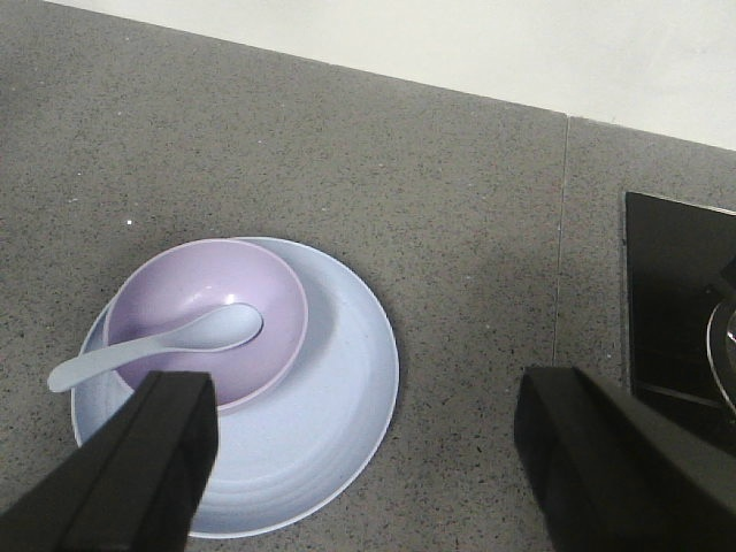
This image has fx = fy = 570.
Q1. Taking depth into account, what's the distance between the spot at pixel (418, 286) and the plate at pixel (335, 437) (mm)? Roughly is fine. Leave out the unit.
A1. 148

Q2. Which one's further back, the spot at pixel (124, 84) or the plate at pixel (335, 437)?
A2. spot at pixel (124, 84)

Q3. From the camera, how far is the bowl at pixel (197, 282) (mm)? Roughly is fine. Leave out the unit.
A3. 432

